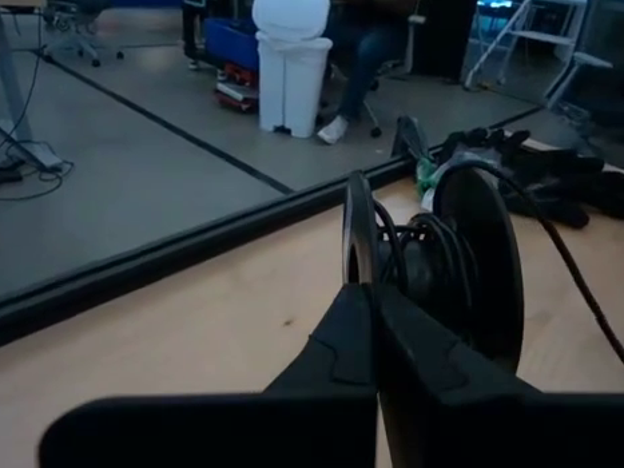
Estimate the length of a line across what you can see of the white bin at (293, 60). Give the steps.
Actual size ≈ 52.7 cm
Edges: (285, 127), (294, 44)
Apparent size = √((294 - 285)² + (127 - 44)²) = 83 px
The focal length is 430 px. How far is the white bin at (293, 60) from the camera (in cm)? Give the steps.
Depth = focal length × actual size / apparent size = 430 × 52.7 / 83 = 273.0 cm
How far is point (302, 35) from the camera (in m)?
2.470
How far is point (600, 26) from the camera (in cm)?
274.6
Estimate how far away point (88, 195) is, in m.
1.877
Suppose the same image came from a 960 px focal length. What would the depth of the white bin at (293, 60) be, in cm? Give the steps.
Depth = focal length × actual size / apparent size = 960 × 52.7 / 83 = 609.5 cm
